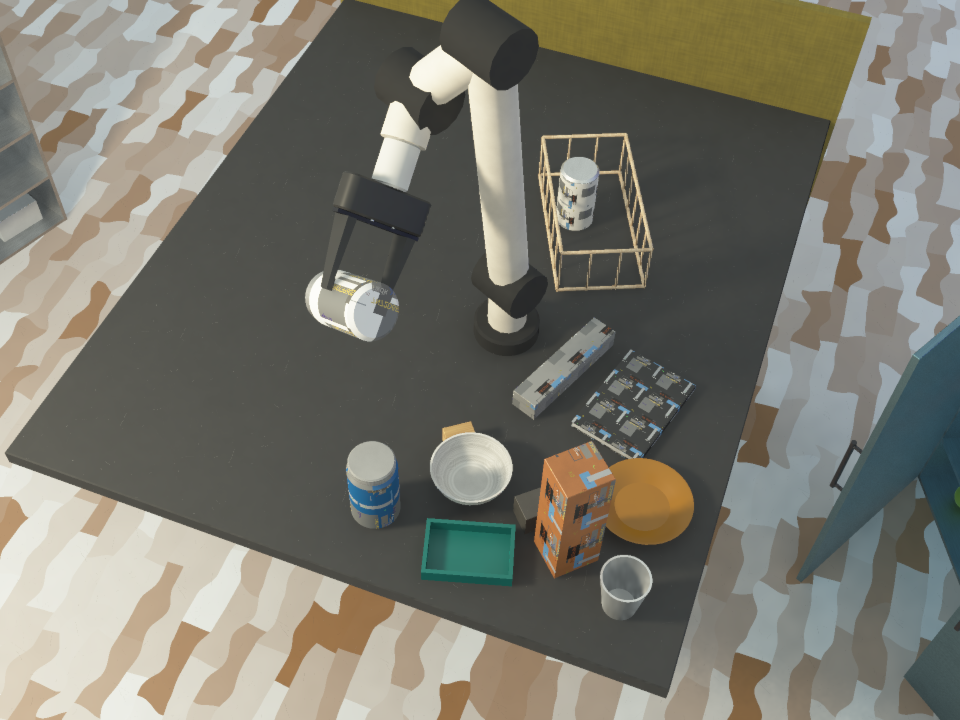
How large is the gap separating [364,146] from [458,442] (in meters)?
0.704

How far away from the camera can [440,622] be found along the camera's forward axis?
248.9 cm

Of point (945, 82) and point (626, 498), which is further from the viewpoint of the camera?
point (945, 82)

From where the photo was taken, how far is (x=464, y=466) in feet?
5.717

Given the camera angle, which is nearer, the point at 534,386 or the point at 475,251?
the point at 534,386

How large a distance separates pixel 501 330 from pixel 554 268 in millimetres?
191

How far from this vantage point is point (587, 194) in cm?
198.0

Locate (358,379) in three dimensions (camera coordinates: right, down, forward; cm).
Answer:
(-19.3, 3.1, 184.2)

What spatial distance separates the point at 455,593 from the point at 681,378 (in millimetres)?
513

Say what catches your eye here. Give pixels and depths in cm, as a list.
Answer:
- can [577,193]: 197.4 cm
- bowl [471,468]: 174.1 cm

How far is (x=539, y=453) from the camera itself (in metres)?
1.765

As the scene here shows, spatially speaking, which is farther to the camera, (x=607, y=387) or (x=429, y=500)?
(x=607, y=387)

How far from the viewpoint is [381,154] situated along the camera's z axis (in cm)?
151.1

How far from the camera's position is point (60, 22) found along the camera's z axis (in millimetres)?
3713

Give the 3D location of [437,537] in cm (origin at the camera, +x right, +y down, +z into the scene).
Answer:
(-6.1, 25.5, 167.0)

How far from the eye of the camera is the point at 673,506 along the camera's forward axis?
5.598 feet

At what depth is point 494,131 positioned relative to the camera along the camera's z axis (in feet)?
4.872

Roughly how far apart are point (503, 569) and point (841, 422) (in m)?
1.472
